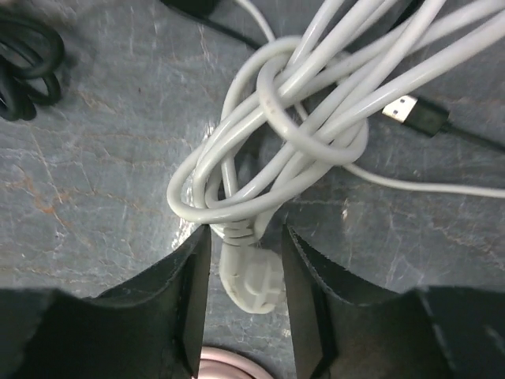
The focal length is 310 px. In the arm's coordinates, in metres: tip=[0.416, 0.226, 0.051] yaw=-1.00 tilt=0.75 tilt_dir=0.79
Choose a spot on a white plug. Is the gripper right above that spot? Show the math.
White plug: pixel (252, 283)
Spot straight below the gripper: (251, 227)
Offset right in the picture ~ 0.001 m
Offset up in the picture ~ -0.028 m
Picture right, in the arm's axes = (cos(yaw), sin(yaw)) = (cos(-1.00), sin(-1.00)) = (0.540, -0.841)
Picture up, in the arm's axes = (-sin(yaw), cos(yaw)) = (0.841, 0.540)
Move = offset right * picture right + offset up * picture up = 0.001 * (0.540, -0.841) + (-0.028) * (0.841, 0.540) = (-0.023, -0.016) m
New position = tip + move = (0.416, 0.226) + (-0.023, -0.016) = (0.393, 0.210) m
Length of the move = sqrt((-0.023)**2 + (-0.016)**2) = 0.028 m
Lined up (within 0.02 m)? 0.028 >= 0.02, so no
